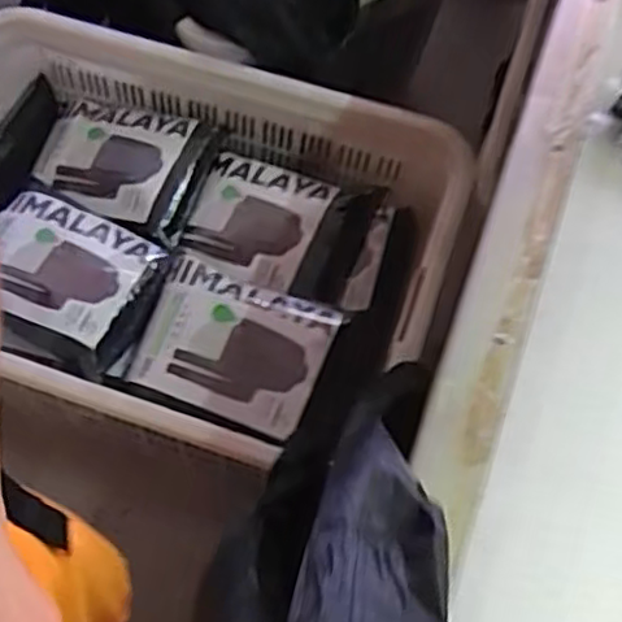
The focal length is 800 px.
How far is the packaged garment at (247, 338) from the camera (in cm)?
111.9
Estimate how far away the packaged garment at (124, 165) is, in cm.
128.0
